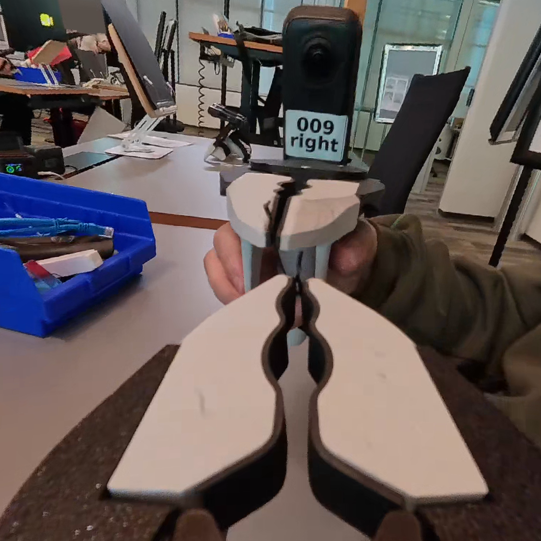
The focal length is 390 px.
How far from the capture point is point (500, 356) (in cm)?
39.1

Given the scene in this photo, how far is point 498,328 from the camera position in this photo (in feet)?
1.310

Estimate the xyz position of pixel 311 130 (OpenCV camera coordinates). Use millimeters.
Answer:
(28, -87, 265)

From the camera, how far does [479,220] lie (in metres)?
4.164

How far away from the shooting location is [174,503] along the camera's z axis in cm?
5.9

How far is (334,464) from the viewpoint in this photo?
0.064 metres

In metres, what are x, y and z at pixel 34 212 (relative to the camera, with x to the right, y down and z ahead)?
(-0.340, -0.076, 0.609)

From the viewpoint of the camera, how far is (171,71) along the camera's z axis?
10.467 ft

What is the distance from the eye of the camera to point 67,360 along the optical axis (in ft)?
1.287

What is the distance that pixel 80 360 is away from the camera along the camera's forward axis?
0.396 metres

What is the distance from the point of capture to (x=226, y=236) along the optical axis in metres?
0.245

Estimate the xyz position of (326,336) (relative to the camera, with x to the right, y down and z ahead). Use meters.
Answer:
(0.014, 0.017, 0.095)
